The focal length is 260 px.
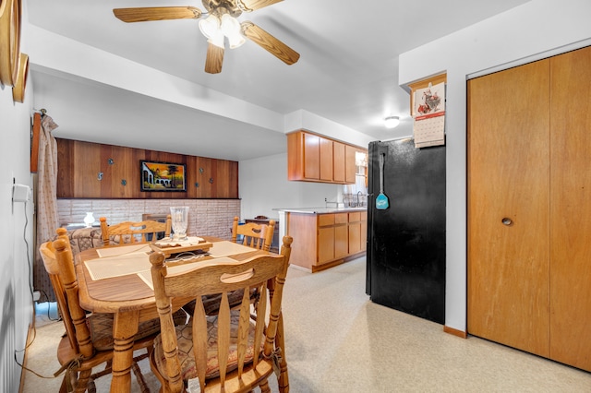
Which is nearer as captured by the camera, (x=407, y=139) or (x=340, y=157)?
(x=407, y=139)

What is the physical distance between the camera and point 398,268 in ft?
7.84

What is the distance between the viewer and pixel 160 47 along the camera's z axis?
6.97ft

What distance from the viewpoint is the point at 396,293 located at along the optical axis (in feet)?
7.91

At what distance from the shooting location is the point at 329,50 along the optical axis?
7.28ft

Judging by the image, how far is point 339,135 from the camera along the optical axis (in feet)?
14.3

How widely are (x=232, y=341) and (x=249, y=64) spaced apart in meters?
2.26

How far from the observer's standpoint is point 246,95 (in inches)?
121

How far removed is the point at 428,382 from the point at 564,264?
112cm

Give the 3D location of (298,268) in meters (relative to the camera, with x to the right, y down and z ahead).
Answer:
(0.05, 1.08, 3.86)

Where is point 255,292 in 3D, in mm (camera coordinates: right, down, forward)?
(-247, 593, 1592)

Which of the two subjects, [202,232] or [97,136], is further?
[202,232]

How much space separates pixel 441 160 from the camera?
213cm

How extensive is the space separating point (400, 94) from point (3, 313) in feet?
11.8

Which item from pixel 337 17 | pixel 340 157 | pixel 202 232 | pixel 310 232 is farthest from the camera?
pixel 202 232

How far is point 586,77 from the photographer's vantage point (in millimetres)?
1549

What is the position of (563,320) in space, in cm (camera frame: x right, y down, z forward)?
(167, 77, 161)

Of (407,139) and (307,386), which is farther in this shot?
(407,139)

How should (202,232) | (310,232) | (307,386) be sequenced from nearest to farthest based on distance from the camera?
(307,386), (310,232), (202,232)

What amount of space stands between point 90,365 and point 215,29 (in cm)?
178

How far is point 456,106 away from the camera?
202 cm

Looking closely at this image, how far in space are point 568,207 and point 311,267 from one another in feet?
8.83

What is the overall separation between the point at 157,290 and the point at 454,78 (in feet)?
7.89
